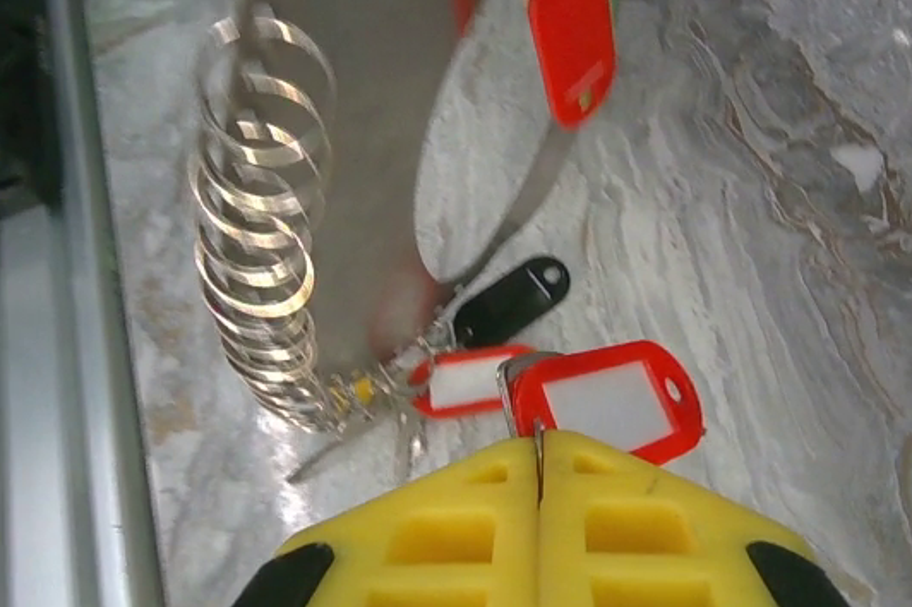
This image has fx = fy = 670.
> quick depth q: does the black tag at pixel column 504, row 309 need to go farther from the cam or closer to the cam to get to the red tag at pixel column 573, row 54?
Closer.
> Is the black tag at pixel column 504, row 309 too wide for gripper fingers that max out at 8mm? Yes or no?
Yes.
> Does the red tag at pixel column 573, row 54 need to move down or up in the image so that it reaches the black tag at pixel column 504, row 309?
Down.
